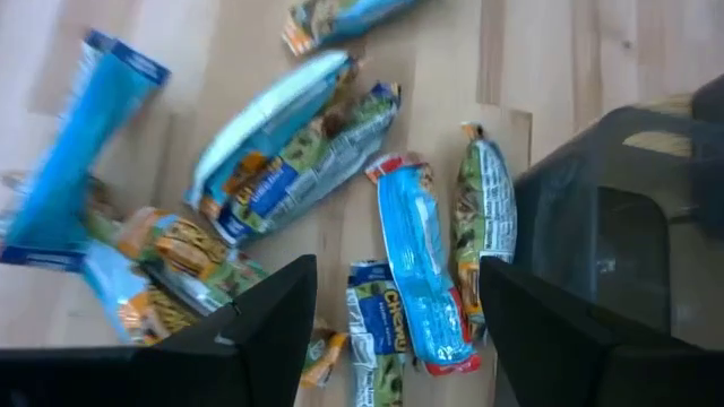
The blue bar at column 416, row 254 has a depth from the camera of 20.0 centimetres.
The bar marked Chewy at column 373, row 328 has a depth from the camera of 19.2 centimetres.
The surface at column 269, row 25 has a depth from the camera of 23.5 centimetres.
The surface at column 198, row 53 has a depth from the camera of 22.4 centimetres.
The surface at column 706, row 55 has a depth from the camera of 29.2 centimetres.
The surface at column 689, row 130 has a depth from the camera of 18.6 centimetres.
